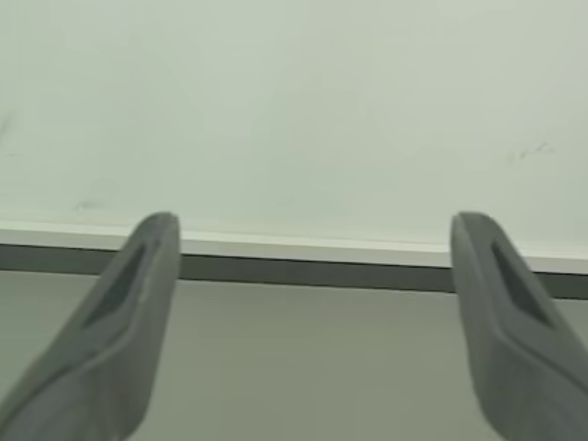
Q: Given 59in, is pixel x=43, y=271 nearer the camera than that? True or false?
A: true
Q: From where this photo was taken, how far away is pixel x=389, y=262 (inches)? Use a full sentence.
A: Measured from the camera, pixel x=389, y=262 is 32in away.
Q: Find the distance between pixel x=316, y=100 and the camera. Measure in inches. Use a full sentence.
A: Pixel x=316, y=100 lies at roughly 28in from the camera.
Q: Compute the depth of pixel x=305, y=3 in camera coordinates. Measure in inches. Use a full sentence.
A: The distance between the camera and pixel x=305, y=3 comes out to 26in.
